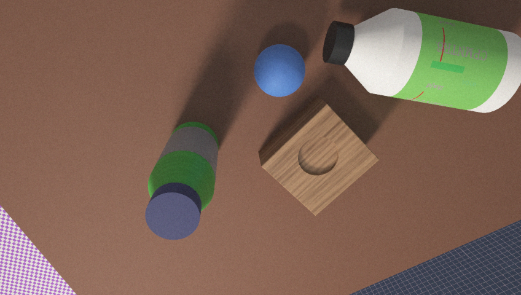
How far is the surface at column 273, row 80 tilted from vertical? about 65°
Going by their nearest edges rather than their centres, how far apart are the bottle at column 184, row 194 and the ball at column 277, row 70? about 2.2 in
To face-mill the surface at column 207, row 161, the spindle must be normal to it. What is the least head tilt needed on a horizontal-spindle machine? about 0°
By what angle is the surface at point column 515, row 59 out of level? about 22°
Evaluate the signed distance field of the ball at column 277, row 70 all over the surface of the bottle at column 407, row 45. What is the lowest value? about 0.6 in
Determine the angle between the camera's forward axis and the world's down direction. about 20°
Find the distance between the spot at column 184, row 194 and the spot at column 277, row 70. about 4.6 in
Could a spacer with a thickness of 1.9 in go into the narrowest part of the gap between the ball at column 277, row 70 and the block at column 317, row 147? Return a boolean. false
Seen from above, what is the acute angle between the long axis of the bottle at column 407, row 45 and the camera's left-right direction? about 10°
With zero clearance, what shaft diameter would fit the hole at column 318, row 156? about 1.3 in
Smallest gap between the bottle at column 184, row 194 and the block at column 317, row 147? about 1.4 in
